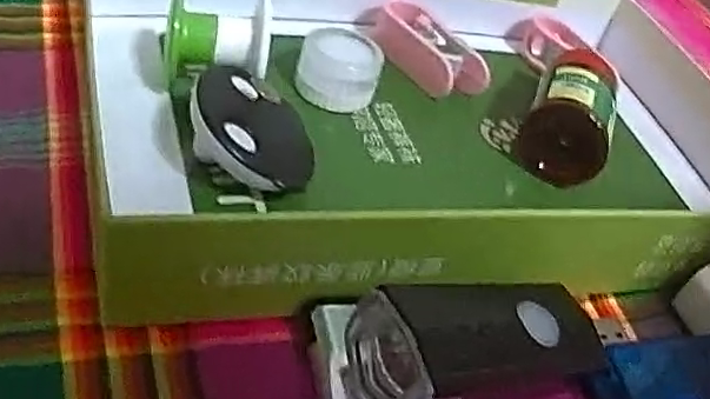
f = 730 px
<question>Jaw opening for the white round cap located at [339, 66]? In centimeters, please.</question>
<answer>2.7 centimeters</answer>
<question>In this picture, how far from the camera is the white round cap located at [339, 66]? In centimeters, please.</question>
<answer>22.3 centimeters</answer>
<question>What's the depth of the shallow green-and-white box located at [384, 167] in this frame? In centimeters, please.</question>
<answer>21.8 centimeters</answer>
